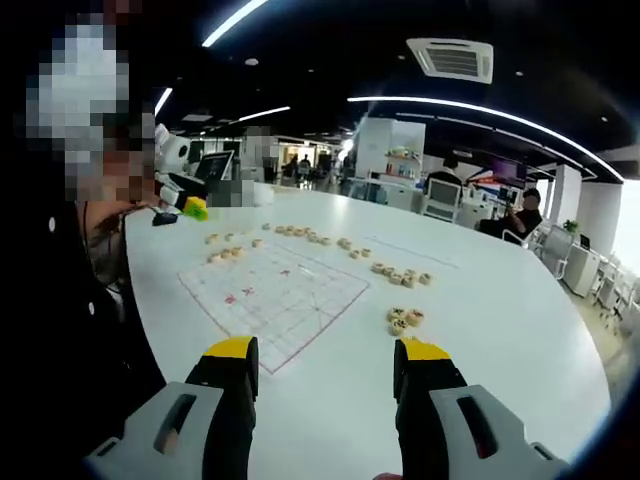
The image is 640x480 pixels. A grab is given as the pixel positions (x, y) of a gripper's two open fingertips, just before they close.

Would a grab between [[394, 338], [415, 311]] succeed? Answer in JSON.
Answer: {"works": true}

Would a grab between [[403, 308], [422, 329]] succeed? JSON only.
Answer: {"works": true}

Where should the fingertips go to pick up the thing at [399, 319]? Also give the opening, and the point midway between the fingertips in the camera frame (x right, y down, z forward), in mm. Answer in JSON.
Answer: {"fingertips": [[378, 317], [432, 323]], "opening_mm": 87, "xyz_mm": [116, 116, 275]}

